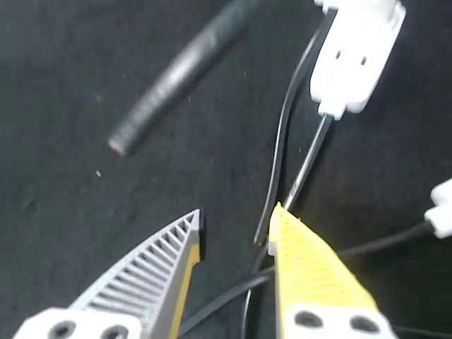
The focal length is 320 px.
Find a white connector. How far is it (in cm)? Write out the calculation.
Position in the image: (438, 215)
Edges: (438, 185), (438, 237)
Span in the image = 237 − 185 = 52 px
Real span ≈ 2.3 cm
Depth = focal length × real span / span in the image = 320 × 2.3 / 52 = 14.2 cm
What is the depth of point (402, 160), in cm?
14.9
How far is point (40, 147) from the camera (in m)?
0.202
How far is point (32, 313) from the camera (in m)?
0.177
